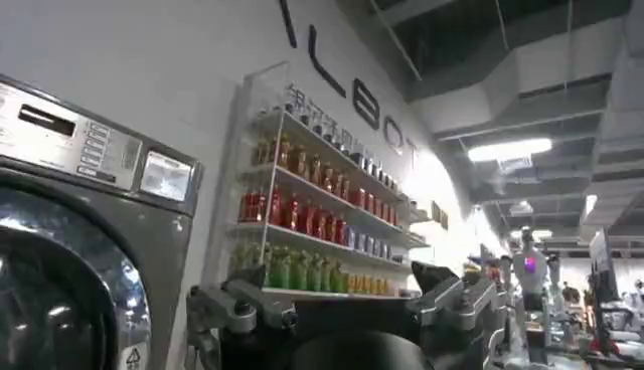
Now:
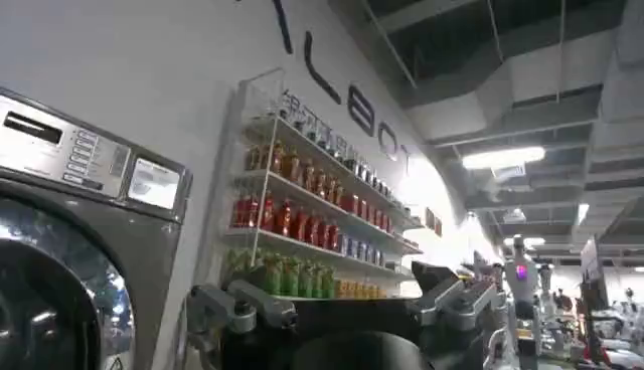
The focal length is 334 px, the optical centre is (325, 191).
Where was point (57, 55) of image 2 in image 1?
[64, 52]
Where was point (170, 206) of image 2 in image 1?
[182, 198]
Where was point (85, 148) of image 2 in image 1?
[97, 140]
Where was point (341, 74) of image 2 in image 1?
[345, 68]
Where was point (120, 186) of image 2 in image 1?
[132, 179]
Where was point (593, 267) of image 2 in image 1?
[601, 259]
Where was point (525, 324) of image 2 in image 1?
[533, 316]
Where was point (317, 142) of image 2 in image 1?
[323, 136]
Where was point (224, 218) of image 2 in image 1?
[233, 213]
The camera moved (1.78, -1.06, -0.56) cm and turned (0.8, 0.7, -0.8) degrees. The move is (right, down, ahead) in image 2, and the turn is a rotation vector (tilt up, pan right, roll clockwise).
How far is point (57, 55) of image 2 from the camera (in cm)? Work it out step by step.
Same point in image 1: (64, 52)
Lens distortion: small
Without the rotation = (64, 52) rotated by (-0.8, -0.7, 0.8) degrees = (61, 52)
Shift in x = 61 - 57 = 4 px, too small to triangulate
Depth by eye ≈ 131.4 cm
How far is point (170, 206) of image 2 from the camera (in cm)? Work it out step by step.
Same point in image 1: (182, 198)
Lens distortion: small
Without the rotation = (182, 198) rotated by (-0.8, -0.7, 0.8) degrees = (177, 201)
Shift in x = 177 - 170 = 7 px, too small to triangulate
Depth by eye ≈ 74.8 cm
